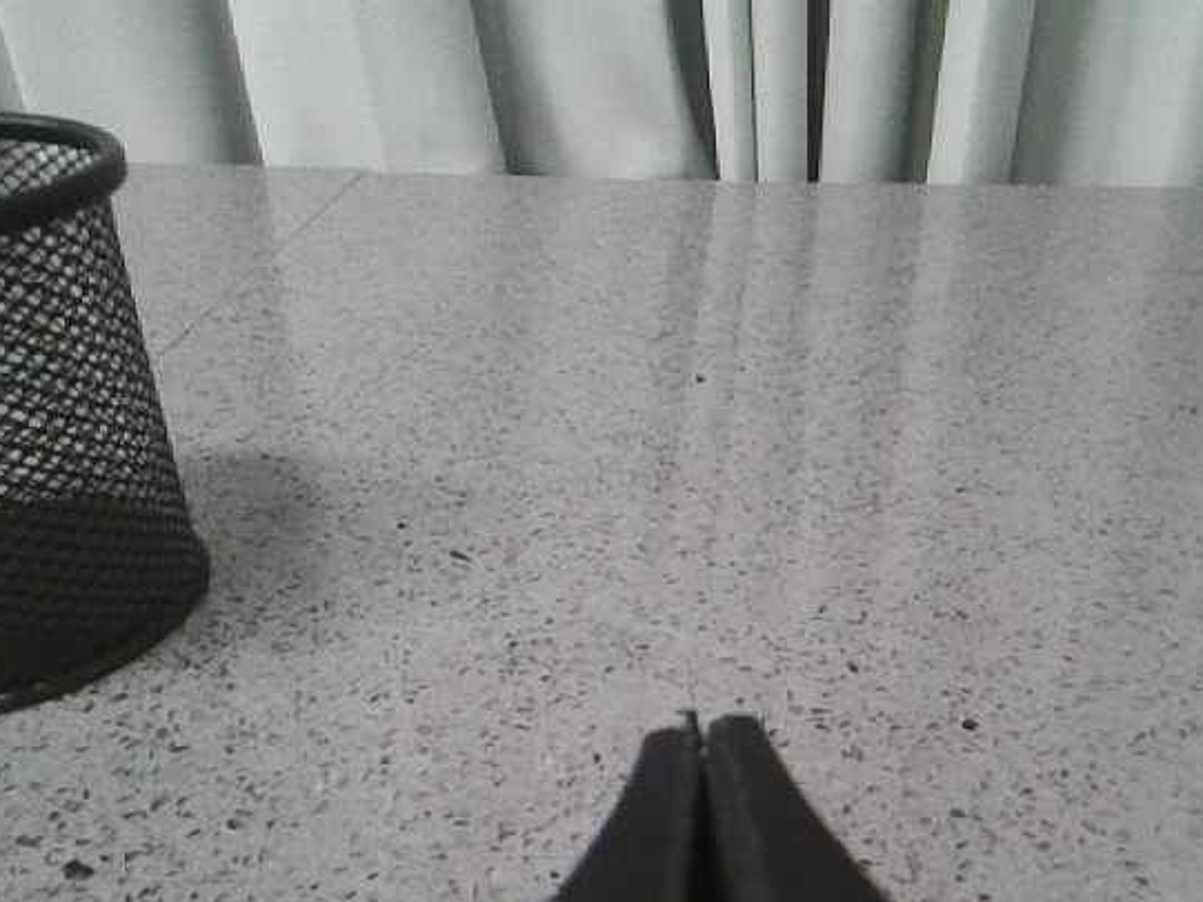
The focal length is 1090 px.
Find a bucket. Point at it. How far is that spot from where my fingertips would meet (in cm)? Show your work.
Where the fingertips would meet: at (713, 805), depth ~ 11.7 cm
Bucket: at (65, 423), depth ~ 20.8 cm
Forward = object depth - fingertip depth = 20.8 - 11.7 = 9.1 cm
Right of the fingertips ~ -12.2 cm
Down from the fingertips ~ -4.8 cm
Distance = sqrt(forward**2 + right**2 + down**2) = sqrt(9.1**2 + (-12.2)**2 + (-4.8)**2) = 16.0 cm
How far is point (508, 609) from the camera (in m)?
0.25
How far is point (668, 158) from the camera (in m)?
0.63
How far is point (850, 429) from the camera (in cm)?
33.2
